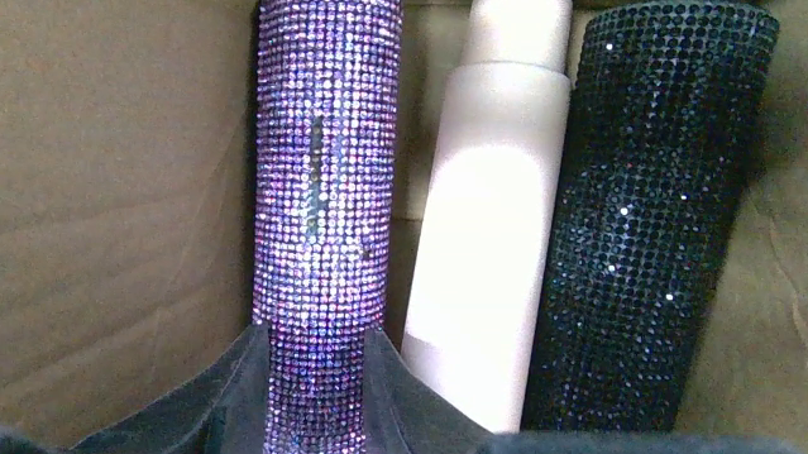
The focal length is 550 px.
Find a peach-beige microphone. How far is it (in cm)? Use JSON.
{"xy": [488, 223], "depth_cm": 13.2}
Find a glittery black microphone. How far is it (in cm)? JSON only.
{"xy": [640, 223], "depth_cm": 12.7}
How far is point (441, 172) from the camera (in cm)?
13.7
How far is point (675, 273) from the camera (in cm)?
12.9
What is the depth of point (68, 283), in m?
0.097
